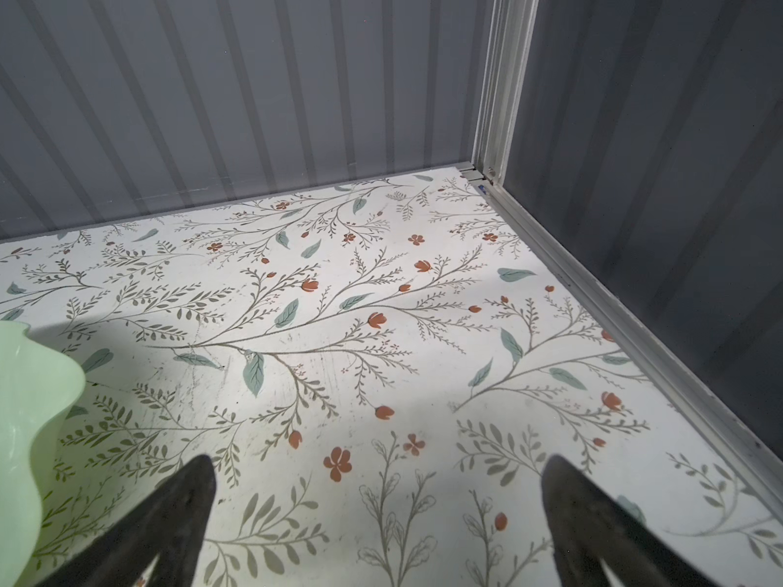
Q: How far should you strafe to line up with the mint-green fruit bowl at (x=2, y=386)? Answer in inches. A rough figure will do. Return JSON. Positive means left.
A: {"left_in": 9}
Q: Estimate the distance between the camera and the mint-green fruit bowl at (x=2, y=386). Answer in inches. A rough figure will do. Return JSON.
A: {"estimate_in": 8}
